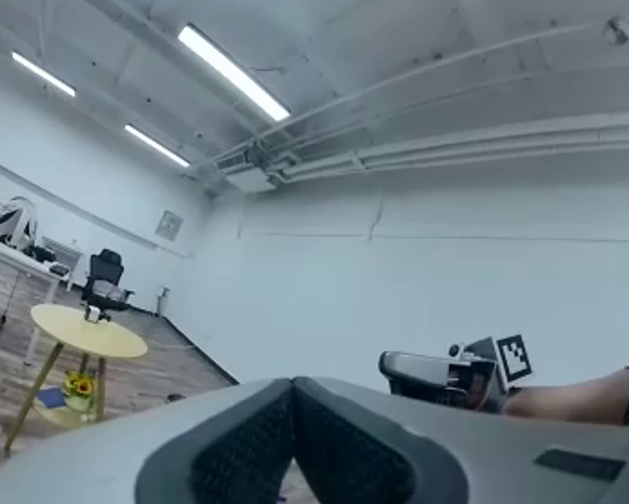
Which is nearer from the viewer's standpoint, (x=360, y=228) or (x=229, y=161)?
(x=360, y=228)

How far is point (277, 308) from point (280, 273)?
1.604 ft

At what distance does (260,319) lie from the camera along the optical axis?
12.001 feet

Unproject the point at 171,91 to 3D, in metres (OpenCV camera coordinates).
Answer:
(-2.195, -2.472, 3.536)

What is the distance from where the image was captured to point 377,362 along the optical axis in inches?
96.69

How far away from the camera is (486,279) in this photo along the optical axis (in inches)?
83.83

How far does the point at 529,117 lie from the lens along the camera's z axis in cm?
222.0

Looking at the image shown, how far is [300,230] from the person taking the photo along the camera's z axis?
12.592 ft

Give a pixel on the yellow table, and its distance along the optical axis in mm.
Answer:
[88,332], 1082 mm

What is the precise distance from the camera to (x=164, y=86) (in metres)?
3.439

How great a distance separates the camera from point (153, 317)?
533.9 cm

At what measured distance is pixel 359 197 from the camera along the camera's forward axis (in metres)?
3.399

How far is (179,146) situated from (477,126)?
471.0cm

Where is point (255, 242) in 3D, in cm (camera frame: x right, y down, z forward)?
(-97.3, -14.7, 446.1)

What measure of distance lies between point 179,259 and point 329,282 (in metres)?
4.351

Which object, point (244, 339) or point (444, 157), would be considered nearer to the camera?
point (444, 157)

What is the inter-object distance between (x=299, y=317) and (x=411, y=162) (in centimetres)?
211.9
